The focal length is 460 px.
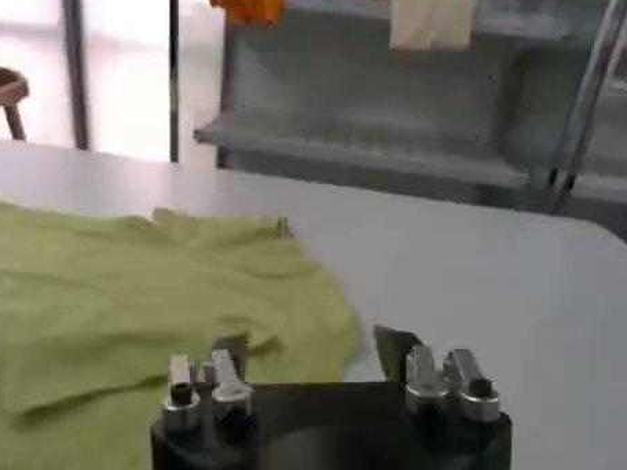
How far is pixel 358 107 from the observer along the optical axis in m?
1.548

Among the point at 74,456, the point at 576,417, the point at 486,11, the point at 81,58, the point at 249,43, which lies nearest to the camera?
the point at 74,456

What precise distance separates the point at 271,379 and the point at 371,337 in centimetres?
9.5

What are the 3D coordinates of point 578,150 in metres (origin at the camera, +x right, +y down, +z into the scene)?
(0.617, -0.197, 1.071)

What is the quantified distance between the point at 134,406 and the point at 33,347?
0.085 meters

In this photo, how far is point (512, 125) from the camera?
4.821 feet

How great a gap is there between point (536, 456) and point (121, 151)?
1986 millimetres

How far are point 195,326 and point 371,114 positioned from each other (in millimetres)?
1336

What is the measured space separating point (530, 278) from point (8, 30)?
2178mm

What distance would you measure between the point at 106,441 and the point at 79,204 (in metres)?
0.366

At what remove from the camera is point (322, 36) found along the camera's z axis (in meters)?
1.475

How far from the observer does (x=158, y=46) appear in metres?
1.751

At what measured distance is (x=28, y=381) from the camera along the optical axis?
0.266 m

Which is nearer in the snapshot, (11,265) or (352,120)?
(11,265)

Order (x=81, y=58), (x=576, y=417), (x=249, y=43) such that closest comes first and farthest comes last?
(x=576, y=417) < (x=249, y=43) < (x=81, y=58)

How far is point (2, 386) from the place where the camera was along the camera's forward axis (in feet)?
0.851

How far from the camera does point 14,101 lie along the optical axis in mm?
1546

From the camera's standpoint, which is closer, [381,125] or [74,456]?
[74,456]

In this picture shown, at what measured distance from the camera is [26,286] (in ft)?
1.174

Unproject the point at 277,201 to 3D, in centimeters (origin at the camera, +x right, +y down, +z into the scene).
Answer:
(-4.9, -4.5, 61.5)

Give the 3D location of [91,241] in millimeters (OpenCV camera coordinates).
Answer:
(-221, 6, 447)

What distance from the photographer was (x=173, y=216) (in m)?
0.498

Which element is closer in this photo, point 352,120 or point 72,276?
point 72,276
